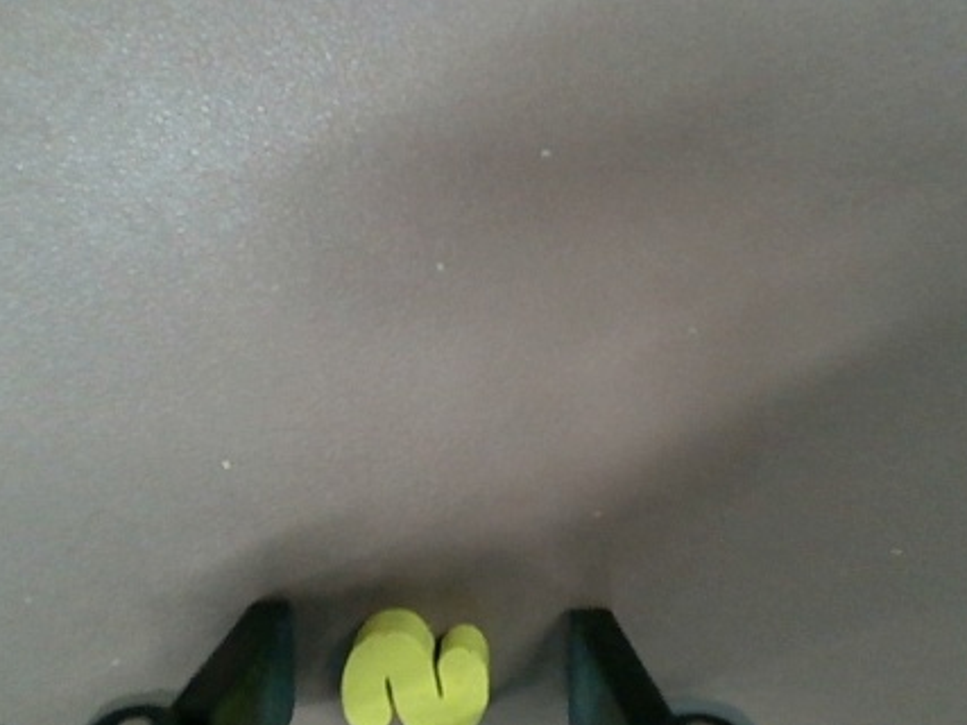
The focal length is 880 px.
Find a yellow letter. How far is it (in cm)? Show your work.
Location: (390, 674)
Endpoints: (346, 665), (487, 688)
Apparent size = √((487 − 346)² + (688 − 665)²) = 143 px
True size ≈ 2.4 cm
Distance from the camera = focal length × true size / apparent size = 880 × 2.4 / 143 = 14.8 cm
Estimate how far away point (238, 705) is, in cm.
12.6
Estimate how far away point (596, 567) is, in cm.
14.9
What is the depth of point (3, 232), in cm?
14.1
